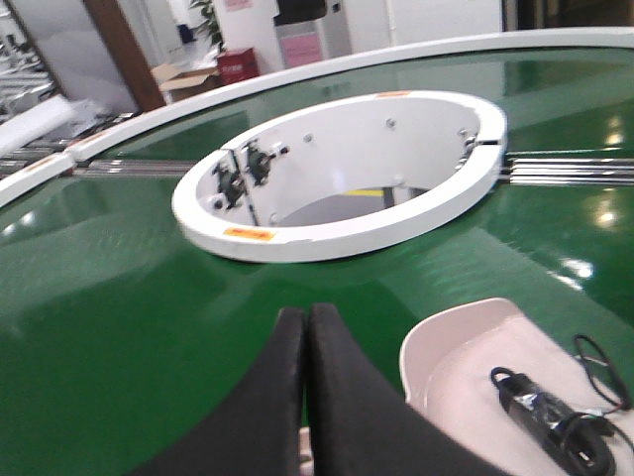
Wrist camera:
Q: Any idea how far the surface at <254, 416> is from the surface at <616, 333> in cm? Leave out the unit.
A: 46.9
Q: Checking: how far is the surface at <81, 118> from the surface at <158, 197> in cm? Leave out the unit.
A: 100.9
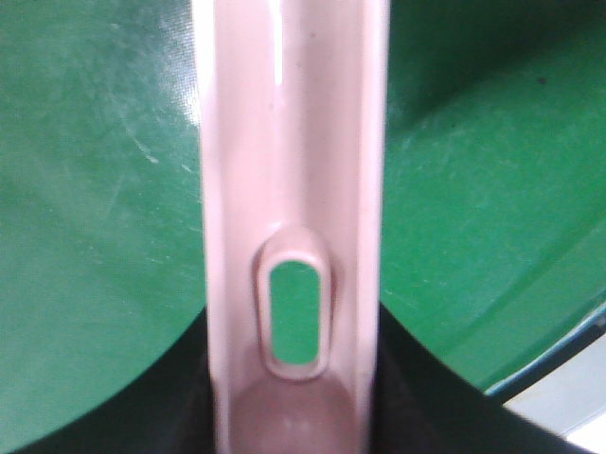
Q: Any idea how far the surface at <128, 134> is from the surface at <519, 340> in cm? Leave out the unit.
A: 20.6
Q: Checking: how far is the surface at <175, 400> from the surface at <215, 358> in cm? Leave out the unit.
A: 1.5
